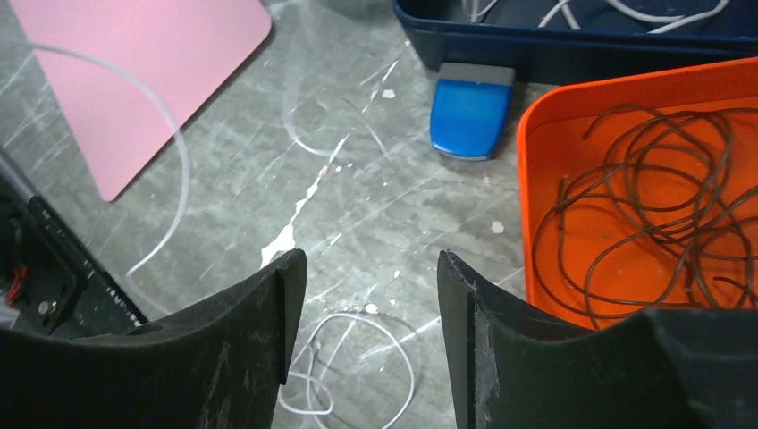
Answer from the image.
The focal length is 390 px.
Look at the blue eraser: is the orange tray @ column 711, row 87 to its left or its right in the photo? Right.
Does the distance from the fingertips to the navy tray @ column 559, row 55, in a straight line, come to at most 6.3 cm? No.
